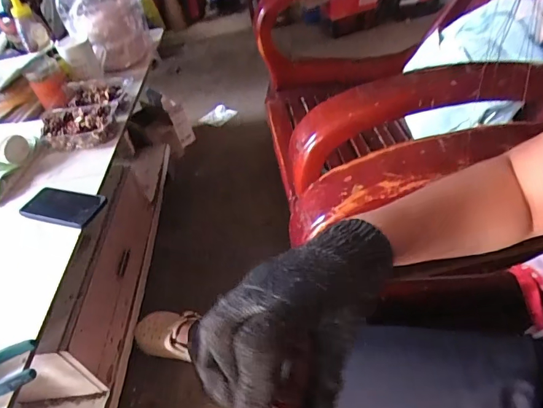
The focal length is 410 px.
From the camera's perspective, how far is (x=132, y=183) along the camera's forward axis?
1108 mm

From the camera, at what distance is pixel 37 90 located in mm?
940

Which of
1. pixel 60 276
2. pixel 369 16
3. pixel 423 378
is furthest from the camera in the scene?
pixel 369 16

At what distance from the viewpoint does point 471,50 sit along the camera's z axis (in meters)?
1.010

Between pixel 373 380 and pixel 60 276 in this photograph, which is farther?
pixel 60 276

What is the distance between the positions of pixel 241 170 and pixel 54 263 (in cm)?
72.2

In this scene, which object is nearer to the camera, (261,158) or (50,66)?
(50,66)

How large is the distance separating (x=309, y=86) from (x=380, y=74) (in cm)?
23.0

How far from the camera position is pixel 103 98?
0.884 metres

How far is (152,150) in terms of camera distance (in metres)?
1.268

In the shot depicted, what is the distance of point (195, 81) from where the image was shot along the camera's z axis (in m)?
1.579

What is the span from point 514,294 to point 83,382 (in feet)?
2.546

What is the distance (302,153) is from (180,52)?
1264 millimetres

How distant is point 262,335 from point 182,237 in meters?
0.943

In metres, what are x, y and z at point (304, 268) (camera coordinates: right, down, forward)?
(0.021, 0.041, 0.262)

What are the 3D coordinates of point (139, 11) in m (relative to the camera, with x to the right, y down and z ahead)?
(-0.338, -0.491, 1.039)

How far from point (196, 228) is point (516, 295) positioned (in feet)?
2.620

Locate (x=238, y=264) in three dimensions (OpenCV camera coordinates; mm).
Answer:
(-89, 161, 1084)

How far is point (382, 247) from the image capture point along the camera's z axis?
0.293m

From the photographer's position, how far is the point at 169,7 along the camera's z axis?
2198mm

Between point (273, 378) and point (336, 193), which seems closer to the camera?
point (273, 378)

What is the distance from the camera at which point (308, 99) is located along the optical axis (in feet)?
3.857

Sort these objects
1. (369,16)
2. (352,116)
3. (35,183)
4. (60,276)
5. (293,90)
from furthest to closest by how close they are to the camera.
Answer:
(369,16) > (293,90) > (35,183) > (60,276) > (352,116)
